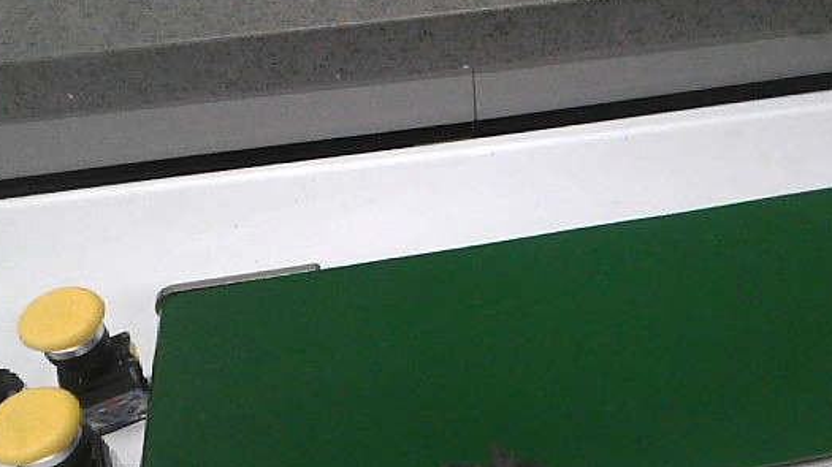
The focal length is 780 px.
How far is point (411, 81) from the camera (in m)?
0.527
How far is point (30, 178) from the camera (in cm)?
54.1
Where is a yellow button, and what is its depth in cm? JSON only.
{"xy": [62, 317], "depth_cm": 36.1}
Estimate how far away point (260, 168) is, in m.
0.550
